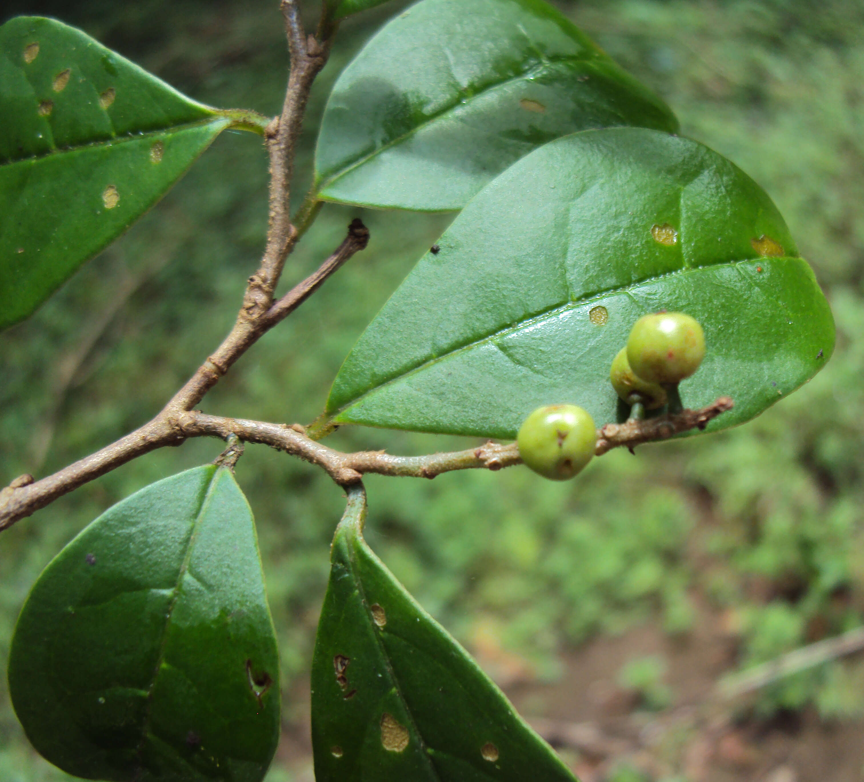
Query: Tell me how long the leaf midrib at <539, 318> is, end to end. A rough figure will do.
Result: Maybe 48 millimeters.
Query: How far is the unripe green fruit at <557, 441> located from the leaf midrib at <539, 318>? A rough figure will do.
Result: 18 millimeters
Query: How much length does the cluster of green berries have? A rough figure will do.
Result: 19 millimeters.
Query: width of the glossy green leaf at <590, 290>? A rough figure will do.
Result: Looks like 28 millimeters.
